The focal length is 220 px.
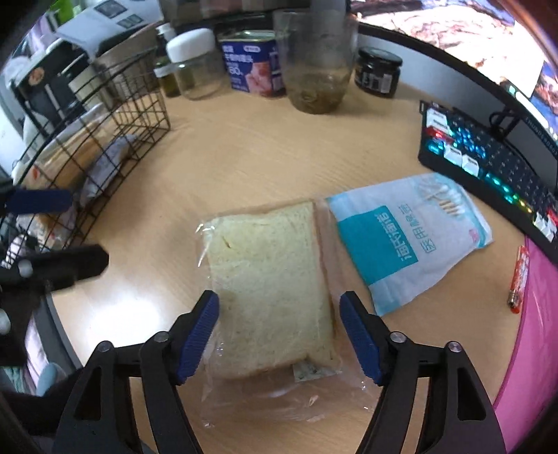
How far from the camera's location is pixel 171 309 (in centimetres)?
14.2

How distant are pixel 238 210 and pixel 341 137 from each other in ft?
0.426

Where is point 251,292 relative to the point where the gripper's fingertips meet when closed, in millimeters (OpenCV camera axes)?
(-18, 1, 8)

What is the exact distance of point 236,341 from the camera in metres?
0.125

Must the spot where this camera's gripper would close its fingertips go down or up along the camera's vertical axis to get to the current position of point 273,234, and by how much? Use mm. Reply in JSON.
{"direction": "up", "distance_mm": 37}

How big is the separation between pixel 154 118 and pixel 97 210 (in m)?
0.171

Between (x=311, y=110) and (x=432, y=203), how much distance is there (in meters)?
0.165

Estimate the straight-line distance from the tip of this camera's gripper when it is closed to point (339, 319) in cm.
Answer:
4.4

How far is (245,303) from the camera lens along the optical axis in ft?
0.443

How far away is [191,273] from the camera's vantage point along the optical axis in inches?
6.00

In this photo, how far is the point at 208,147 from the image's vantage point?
0.691ft

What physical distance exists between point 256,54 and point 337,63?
95 mm

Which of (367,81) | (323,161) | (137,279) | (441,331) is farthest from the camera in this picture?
(367,81)

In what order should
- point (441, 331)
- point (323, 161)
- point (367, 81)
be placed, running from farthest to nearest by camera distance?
point (367, 81), point (323, 161), point (441, 331)

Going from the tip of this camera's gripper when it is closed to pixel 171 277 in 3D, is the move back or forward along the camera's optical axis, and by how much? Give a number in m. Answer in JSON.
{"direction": "forward", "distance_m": 0.024}

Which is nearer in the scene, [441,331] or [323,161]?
[441,331]

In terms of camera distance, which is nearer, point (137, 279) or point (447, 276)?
point (447, 276)

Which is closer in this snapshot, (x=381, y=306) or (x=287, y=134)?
(x=381, y=306)

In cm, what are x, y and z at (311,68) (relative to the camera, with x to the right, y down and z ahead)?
(3.5, -17.3, 17.4)

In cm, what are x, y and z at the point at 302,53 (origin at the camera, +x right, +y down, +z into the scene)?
(2.4, -18.1, 15.7)

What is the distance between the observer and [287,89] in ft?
0.682

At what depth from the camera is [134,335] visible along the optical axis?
0.133 metres

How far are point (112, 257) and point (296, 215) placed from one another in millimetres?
181

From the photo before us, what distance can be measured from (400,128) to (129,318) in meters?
0.344

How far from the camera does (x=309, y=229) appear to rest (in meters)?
0.152

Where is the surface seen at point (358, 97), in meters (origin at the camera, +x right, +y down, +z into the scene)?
(0.110, -0.188, 0.237)

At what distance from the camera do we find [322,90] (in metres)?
0.196
